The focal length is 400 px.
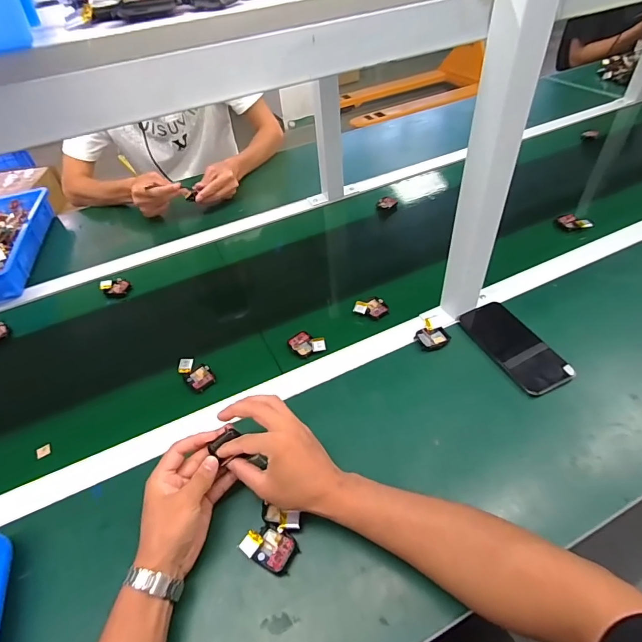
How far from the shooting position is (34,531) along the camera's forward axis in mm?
438

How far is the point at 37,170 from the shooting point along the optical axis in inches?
84.76

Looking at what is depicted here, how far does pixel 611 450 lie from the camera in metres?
0.46

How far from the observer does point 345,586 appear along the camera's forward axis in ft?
1.27

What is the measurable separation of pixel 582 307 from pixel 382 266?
0.45 m

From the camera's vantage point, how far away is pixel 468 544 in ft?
1.12

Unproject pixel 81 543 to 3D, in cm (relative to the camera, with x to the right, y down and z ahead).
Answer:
(-26.9, 25.0, 44.5)

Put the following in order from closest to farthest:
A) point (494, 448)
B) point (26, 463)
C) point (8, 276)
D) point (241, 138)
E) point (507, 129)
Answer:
point (507, 129) < point (494, 448) < point (26, 463) < point (8, 276) < point (241, 138)

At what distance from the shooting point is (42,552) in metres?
0.43

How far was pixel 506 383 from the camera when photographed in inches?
20.60

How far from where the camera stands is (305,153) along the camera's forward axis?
110.4cm

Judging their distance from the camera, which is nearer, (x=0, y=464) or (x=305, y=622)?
(x=305, y=622)

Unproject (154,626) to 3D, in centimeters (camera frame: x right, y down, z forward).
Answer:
(-14.5, 26.6, 34.5)

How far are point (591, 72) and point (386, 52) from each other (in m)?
1.29

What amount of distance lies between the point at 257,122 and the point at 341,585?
1.05 m

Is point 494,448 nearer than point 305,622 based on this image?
No

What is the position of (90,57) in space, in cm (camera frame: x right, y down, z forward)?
(-15.6, -17.9, 26.8)

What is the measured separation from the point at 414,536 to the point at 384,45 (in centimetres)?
43.6

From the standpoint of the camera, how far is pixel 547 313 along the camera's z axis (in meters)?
0.59

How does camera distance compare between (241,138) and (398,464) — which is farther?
(241,138)

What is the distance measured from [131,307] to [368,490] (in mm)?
1082

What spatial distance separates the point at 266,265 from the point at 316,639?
878 mm

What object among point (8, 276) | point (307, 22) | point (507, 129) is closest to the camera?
point (307, 22)
